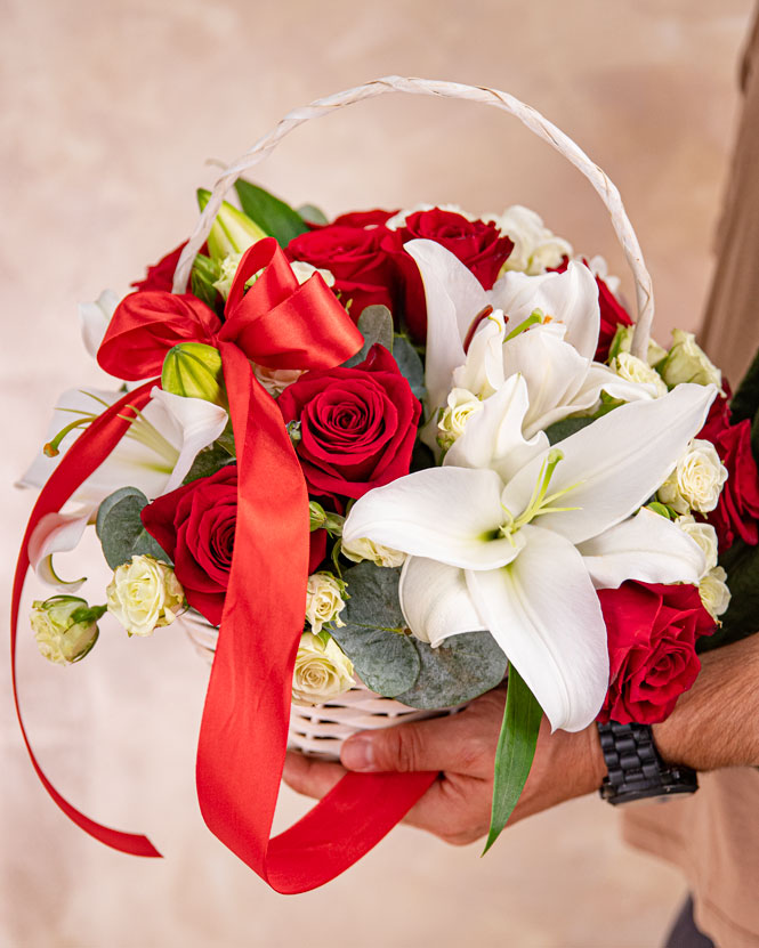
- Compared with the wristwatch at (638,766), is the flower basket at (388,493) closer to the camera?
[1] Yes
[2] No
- [1]
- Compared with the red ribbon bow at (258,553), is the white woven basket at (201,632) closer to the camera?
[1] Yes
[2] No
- [2]
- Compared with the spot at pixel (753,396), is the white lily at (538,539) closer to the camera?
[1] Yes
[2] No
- [1]
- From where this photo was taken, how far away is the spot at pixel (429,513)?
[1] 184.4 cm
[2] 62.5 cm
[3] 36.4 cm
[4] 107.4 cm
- [2]
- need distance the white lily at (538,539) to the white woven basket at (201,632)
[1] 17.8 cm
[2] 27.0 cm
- [1]
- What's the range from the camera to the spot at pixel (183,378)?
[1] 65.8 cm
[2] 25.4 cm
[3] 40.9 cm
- [1]
